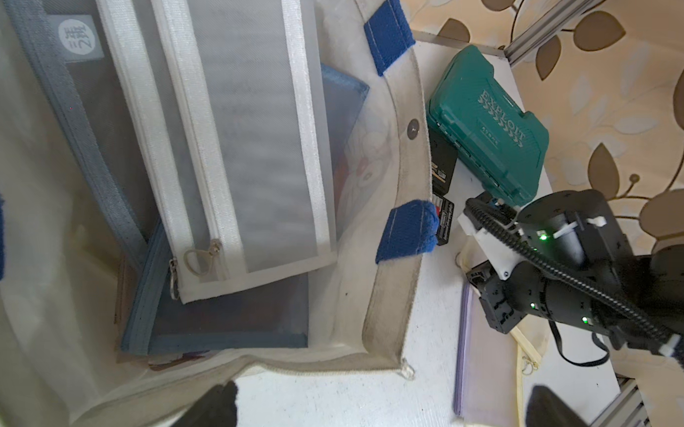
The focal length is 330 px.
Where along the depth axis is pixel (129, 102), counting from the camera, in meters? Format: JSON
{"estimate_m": 0.197}

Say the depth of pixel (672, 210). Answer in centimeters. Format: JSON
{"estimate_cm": 53.1}

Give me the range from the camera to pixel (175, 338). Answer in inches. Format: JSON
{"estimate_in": 8.8}

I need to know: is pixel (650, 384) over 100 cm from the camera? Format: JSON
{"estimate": false}

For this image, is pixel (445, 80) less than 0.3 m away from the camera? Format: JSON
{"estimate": false}

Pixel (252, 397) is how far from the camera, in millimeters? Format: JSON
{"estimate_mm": 346}

